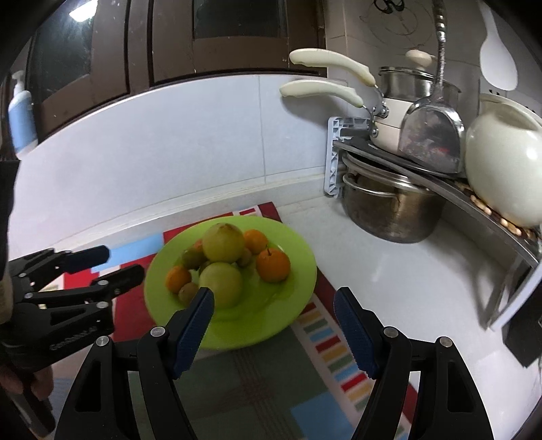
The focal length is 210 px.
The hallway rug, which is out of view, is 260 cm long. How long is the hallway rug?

260 cm

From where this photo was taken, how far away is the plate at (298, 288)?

Around 0.224 metres.

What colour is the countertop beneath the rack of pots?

The countertop is white.

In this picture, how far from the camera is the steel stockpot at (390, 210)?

Around 0.272 metres.

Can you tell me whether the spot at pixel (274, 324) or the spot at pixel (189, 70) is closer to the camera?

The spot at pixel (274, 324).

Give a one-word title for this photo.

Kitchen

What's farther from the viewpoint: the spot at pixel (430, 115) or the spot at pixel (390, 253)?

The spot at pixel (390, 253).

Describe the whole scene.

A green plate of mixed fruit sits on a colourful patterned cloth on a white counter. Pots and utensils are kept on a metal rack to the right, with white tiles behind. Black gripper parts show along the bottom and left of the view.

